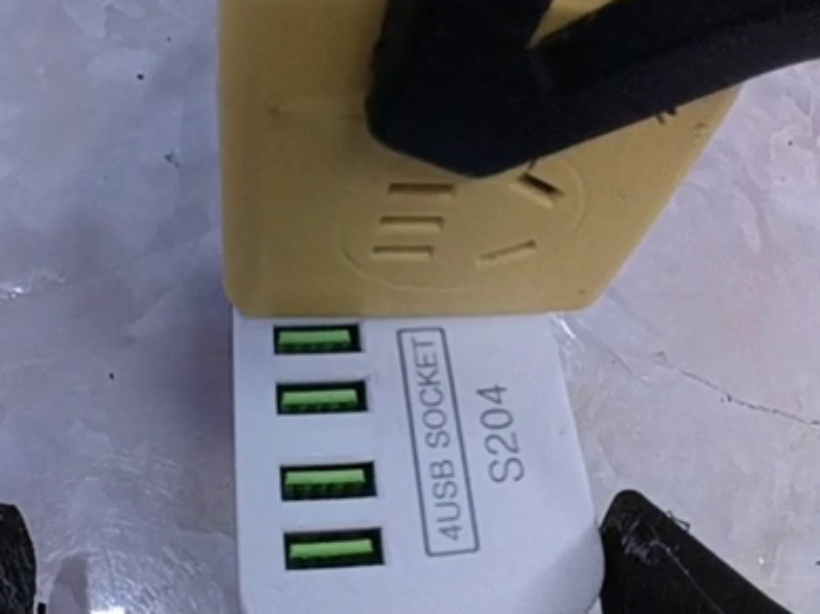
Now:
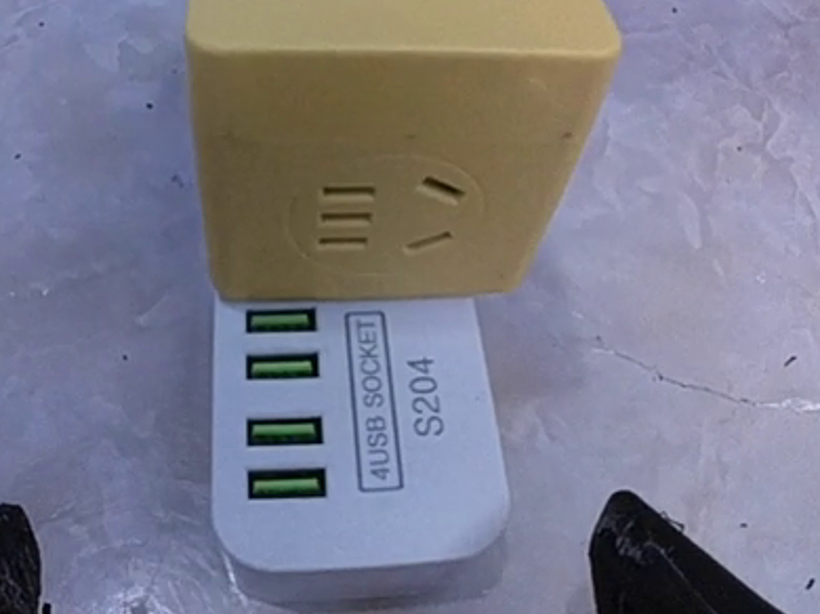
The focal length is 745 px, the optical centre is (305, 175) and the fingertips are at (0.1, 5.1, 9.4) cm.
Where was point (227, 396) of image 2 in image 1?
[253, 436]
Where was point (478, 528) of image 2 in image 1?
[571, 597]
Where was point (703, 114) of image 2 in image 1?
[752, 105]
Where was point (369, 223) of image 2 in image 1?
[439, 228]
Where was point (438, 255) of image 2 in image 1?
[515, 266]
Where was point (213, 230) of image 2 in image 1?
[236, 225]
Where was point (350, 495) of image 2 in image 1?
[414, 560]
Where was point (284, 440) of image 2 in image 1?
[328, 492]
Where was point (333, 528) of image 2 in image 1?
[395, 605]
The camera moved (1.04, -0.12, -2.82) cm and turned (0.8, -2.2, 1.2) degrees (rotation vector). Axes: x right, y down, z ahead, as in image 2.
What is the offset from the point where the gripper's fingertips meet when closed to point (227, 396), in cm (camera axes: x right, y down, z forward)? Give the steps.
Match in image 1: (253, 436)
Lens distortion: small
With the camera's turn undone = (253, 436) rotated by (-0.8, 2.2, -1.2) degrees = (287, 448)
Shift in x = 287 − 227 = 60 px
Pixels from centre = 287 − 305 = -18 px
Depth = (focal length × move right − pixels from centre × move ahead) / shift = (745 × 1.04 − (-18) × (-2.82)) / 60 = (774.8 − 50.76) / 60 = 724.04 / 60 = 12.1 cm
Right of the camera = (x − centre x) × depth / focal length = (227 − 305) × 12.1 / 745 = -1.3 cm
Down from the camera = (y − centre y) × depth / focal length = (396 − 175) × 12.1 / 745 = 3.6 cm
Offset = (right, down, depth) − fingertips = (-1.3, 3.6, 12.1) − (0.1, 5.1, 9.4) = (-1.4, -1.5, 2.7) cm
Would the fingertips close on that exact spot? no
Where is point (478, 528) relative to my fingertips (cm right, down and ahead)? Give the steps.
Match in image 1: (571, 597)
Lens distortion: too large to triangulate
Depth ≈ 10.7 cm
Right of the camera ≈ 2.8 cm
Down from the camera ≈ 5.6 cm
Offset = (right, down, depth) − fingertips = (2.8, 5.6, 10.7) − (0.1, 5.1, 9.4) = (2.7, 0.5, 1.3) cm
Would the fingertips close on that exact spot? maybe
